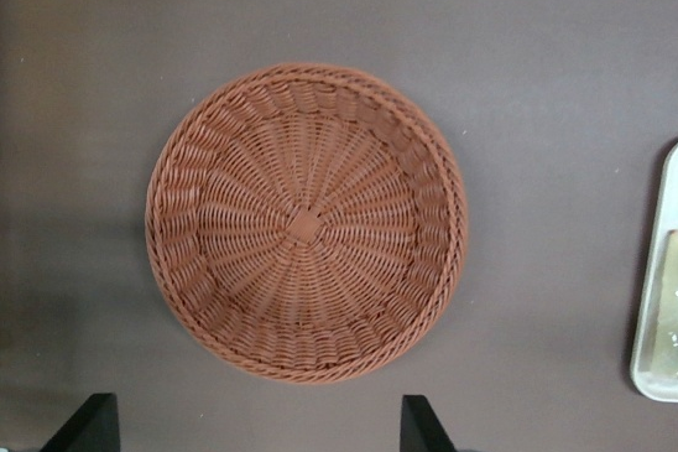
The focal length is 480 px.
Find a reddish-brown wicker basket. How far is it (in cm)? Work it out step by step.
Pixel: (308, 201)
Edges: (146, 224), (465, 224)
Size in pixels = 465 - 146 = 319 px
Physical size: about 29.1 cm
Depth = focal length * physical size / size in pixels = 480 * 29.1 / 319 = 43.8 cm
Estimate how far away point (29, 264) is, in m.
0.526
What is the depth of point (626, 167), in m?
0.452
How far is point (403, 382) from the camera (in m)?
0.512
